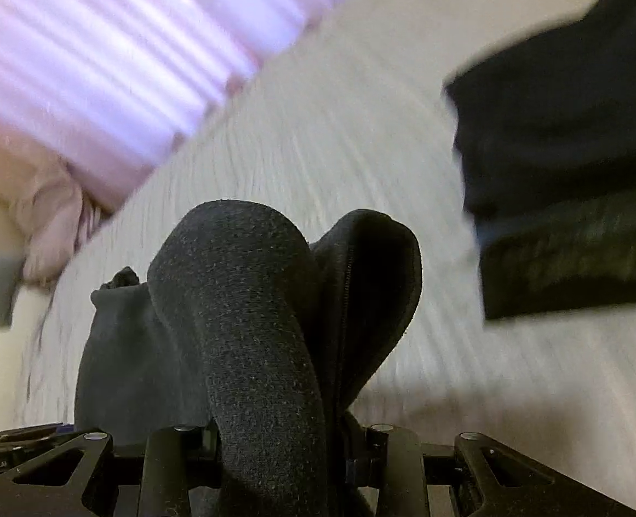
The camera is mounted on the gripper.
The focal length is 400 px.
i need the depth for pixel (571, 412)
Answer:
11.1 inches
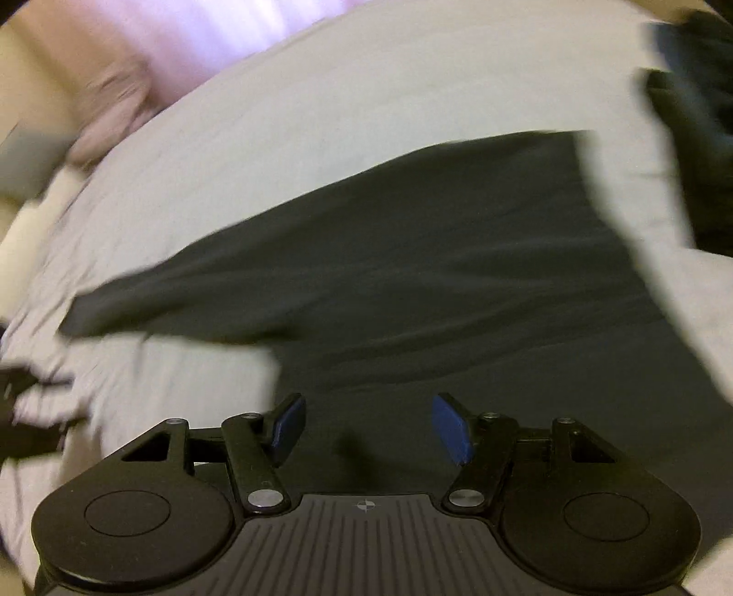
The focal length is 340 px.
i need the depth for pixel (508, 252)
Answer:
8.7 inches
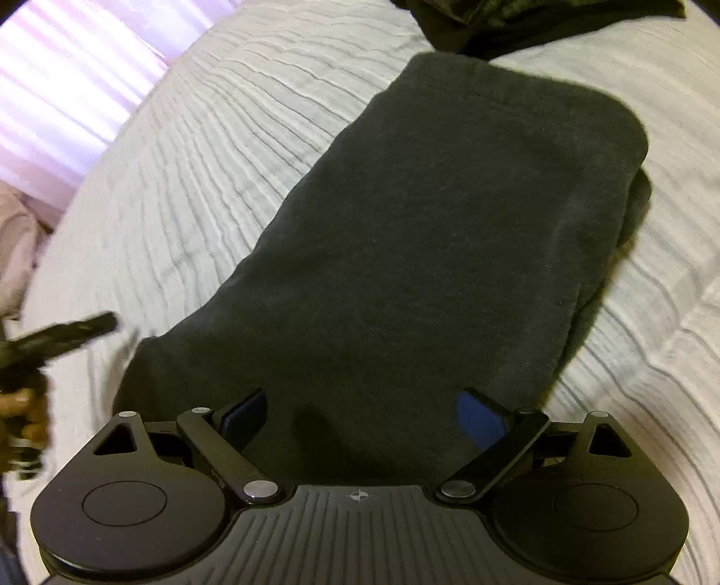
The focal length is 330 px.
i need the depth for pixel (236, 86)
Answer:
13.0 inches
